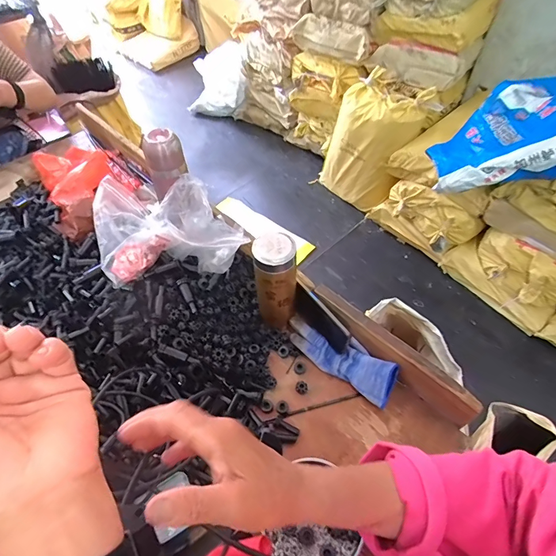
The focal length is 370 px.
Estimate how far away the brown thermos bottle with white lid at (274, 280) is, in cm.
59.5
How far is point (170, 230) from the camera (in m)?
0.62
